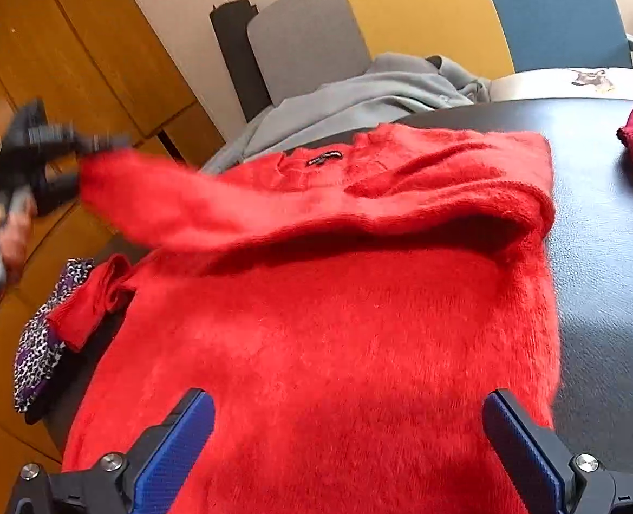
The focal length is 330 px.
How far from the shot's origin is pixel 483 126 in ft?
1.014

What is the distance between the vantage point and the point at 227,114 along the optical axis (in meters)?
1.413

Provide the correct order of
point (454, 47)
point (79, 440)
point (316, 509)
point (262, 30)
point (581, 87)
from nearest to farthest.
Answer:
point (316, 509)
point (79, 440)
point (581, 87)
point (454, 47)
point (262, 30)

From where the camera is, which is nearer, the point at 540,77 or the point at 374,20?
the point at 540,77

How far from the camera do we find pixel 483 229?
18.1 cm

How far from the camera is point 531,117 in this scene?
0.933 ft

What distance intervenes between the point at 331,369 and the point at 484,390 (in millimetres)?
78

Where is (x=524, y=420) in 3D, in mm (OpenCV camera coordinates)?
(61, 47, 75)

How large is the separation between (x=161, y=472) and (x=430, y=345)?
12.7 centimetres

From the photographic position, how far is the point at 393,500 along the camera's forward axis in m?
0.102

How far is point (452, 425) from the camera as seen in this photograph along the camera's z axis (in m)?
0.113

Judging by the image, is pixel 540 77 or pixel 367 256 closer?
pixel 367 256

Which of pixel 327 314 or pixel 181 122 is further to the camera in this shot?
pixel 181 122

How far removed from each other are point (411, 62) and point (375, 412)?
2.682 ft

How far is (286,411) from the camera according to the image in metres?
0.157

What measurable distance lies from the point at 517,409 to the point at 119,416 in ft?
0.927

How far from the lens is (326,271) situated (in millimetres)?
224

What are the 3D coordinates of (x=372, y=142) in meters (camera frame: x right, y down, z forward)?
(0.060, -0.130, 0.357)

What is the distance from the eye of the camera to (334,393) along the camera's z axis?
0.153 meters

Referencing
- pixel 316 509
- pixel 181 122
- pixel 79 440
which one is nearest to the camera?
pixel 316 509

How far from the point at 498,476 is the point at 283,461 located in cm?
9.8

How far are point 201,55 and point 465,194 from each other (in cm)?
147.0

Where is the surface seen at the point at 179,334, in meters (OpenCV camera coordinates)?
(-0.115, 0.062, 0.257)
